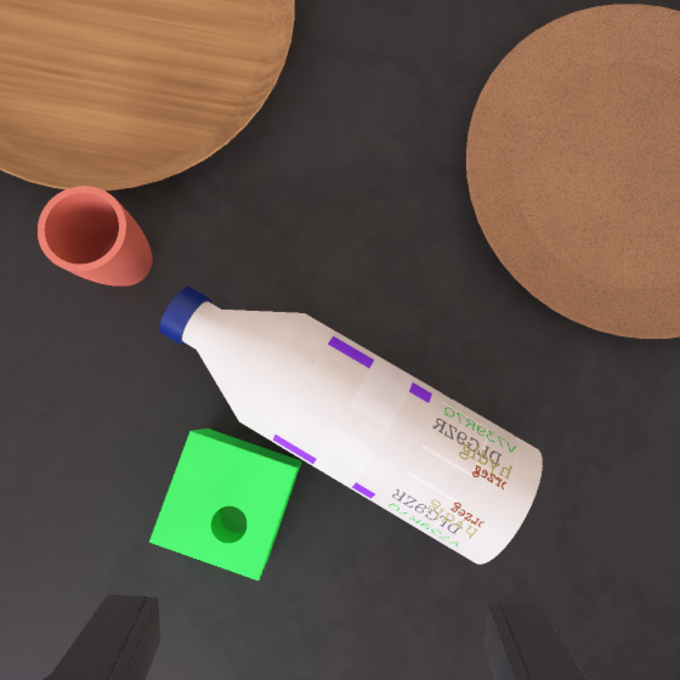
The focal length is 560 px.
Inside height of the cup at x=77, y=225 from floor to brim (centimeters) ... 5.8
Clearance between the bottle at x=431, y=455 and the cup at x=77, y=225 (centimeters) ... 3.3
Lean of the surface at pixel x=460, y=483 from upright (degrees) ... 85
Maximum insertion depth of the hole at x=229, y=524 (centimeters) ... 2.6
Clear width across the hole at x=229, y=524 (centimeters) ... 1.9
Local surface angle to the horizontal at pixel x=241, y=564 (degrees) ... 0
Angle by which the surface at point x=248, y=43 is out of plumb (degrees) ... 90
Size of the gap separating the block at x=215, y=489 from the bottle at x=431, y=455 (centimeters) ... 0.4
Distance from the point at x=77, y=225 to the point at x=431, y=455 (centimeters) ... 23.2
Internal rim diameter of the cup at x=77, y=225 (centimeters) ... 3.8
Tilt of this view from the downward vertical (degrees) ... 7
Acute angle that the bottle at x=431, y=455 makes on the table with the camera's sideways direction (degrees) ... 30
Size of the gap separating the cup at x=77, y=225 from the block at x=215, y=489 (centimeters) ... 9.5
